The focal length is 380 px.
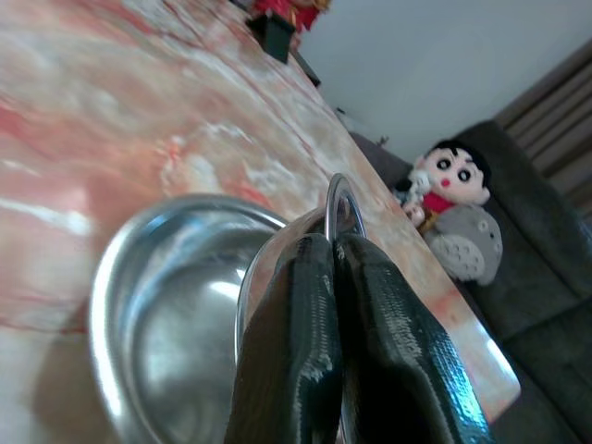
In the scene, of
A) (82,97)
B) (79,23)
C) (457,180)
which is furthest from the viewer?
(457,180)

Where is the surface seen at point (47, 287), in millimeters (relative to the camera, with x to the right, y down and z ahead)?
(-117, 29, 173)

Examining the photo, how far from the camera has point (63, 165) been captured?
8.89 inches

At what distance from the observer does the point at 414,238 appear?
566mm

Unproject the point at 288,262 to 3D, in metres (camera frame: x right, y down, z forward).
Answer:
(-0.002, 0.008, 0.078)

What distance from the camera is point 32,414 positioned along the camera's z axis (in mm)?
139

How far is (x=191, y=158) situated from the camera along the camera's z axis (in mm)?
317

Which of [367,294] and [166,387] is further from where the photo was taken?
[166,387]

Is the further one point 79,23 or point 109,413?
point 79,23

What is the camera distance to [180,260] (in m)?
0.211

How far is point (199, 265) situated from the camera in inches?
8.58

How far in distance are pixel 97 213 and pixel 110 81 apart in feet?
0.509

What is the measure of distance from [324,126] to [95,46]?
0.374 metres

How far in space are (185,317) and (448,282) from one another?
44.0 cm

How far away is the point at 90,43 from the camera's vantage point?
33.3 cm

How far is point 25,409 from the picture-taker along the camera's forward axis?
5.47 inches

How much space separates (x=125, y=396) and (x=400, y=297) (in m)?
0.121

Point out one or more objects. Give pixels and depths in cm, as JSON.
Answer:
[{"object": "larger bowl", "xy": [157, 304], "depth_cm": 19.0}]
